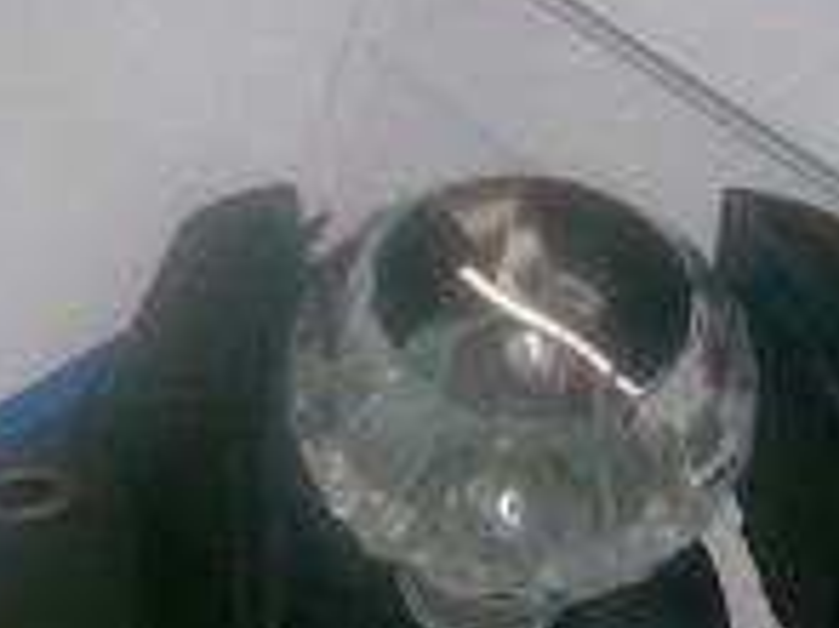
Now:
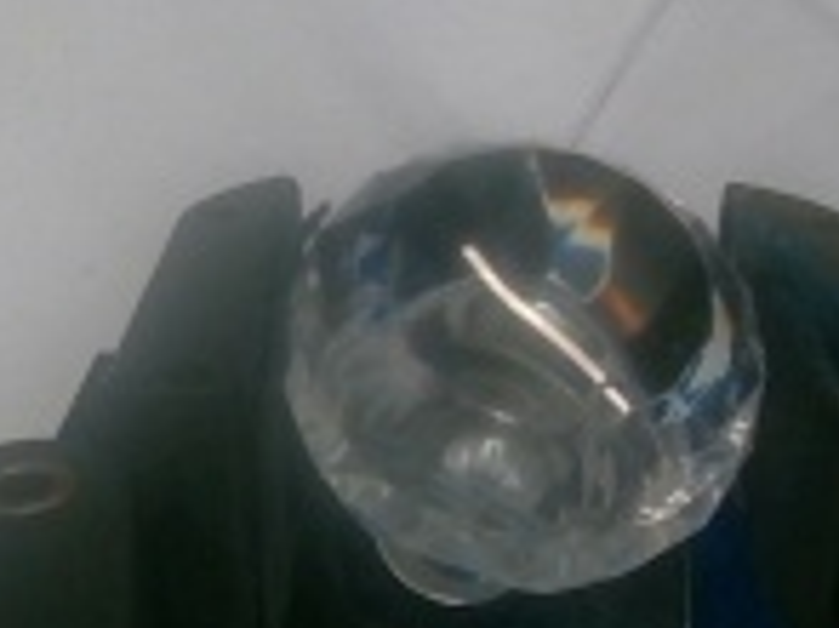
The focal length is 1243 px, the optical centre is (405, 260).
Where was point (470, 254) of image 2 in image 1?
moved
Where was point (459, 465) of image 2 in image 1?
moved
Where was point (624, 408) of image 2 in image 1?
moved
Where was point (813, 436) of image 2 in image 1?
on the gripper
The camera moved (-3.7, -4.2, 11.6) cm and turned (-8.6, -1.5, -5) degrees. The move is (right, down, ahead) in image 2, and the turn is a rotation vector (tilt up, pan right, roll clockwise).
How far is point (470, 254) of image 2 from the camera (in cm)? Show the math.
In image 1: it moved, so can't triangulate
Depth by eye ≈ 8.8 cm
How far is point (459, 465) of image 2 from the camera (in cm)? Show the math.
In image 1: it moved, so can't triangulate
Depth by eye ≈ 8.4 cm
